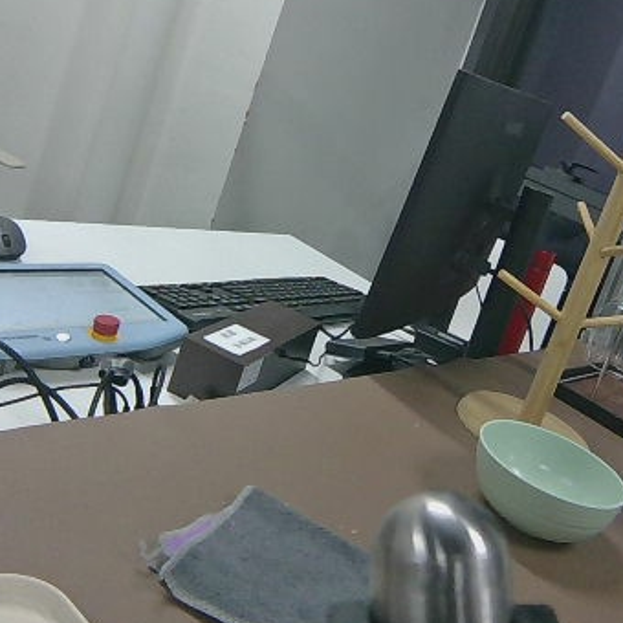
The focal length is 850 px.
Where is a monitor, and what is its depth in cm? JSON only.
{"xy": [464, 193], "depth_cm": 107.3}
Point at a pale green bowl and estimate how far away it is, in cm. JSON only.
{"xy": [557, 475], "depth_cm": 77.8}
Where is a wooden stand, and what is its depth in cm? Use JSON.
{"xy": [477, 407], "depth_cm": 93.5}
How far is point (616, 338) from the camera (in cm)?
108.2
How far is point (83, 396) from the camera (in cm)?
86.3
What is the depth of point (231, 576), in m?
0.518
